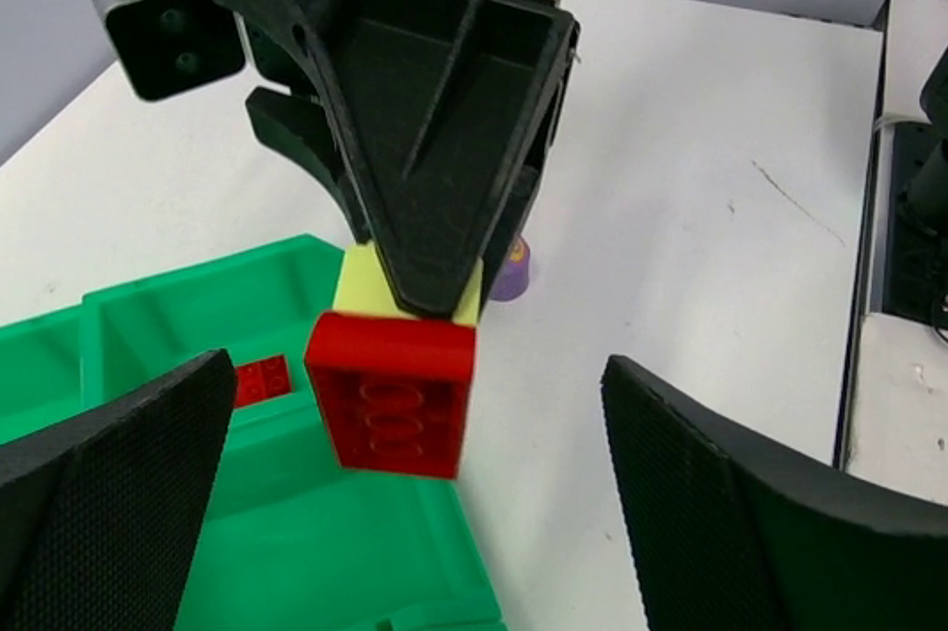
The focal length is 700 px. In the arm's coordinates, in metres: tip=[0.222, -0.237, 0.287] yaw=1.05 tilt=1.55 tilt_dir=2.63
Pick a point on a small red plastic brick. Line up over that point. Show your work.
Small red plastic brick: pixel (392, 379)
Where the gripper would land: (471, 616)
Offset right in the image ≈ -0.003 m
Offset up in the image ≈ -0.006 m (as if seen from straight overhead; perspective puts the point's pixel above the landing spot)
Image right, in the arm's axes = (cos(yaw), sin(yaw)) = (cos(1.05), sin(1.05)) = (0.498, 0.867)
Image up, in the arm's axes = (-sin(yaw), cos(yaw)) = (-0.867, 0.498)
Move = offset right × image right + offset up × image up = -0.003 × (0.498, 0.867) + (-0.006) × (-0.867, 0.498) = (0.004, -0.006) m
Target = tip + move = (0.222, -0.237) + (0.004, -0.006) = (0.226, -0.243) m
Distance to move = √(0.004² + (-0.006)²) = 0.007 m
Lined up to begin with (within 0.02 m)? 0.007 < 0.02, so yes
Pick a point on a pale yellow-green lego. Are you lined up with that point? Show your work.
Pale yellow-green lego: pixel (363, 294)
Where the gripper would land: (471, 616)
Offset right in the image ≈ -0.011 m
Offset up in the image ≈ 0.015 m
Image right, in the arm's axes = (cos(yaw), sin(yaw)) = (cos(1.05), sin(1.05)) = (0.498, 0.867)
Image up, in the arm's axes = (-sin(yaw), cos(yaw)) = (-0.867, 0.498)
Move = offset right × image right + offset up × image up = -0.011 × (0.498, 0.867) + 0.015 × (-0.867, 0.498) = (-0.018, -0.002) m
Target = tip + move = (0.222, -0.237) + (-0.018, -0.002) = (0.204, -0.239) m
Distance to move = √((-0.018)² + (-0.002)²) = 0.018 m
Lined up (within 0.02 m)? 0.018 < 0.02, so yes
